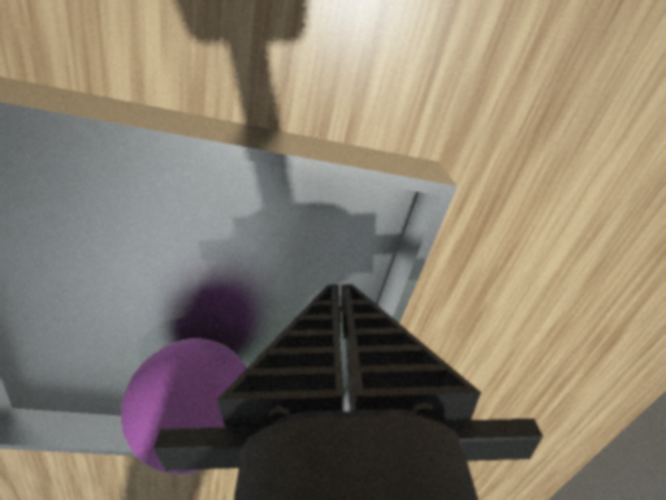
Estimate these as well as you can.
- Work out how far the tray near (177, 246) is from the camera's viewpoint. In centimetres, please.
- 19 cm or so.
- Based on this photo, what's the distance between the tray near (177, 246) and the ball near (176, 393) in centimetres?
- Somewhere around 7 cm.
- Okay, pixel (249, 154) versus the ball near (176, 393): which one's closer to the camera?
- I'd say pixel (249, 154).
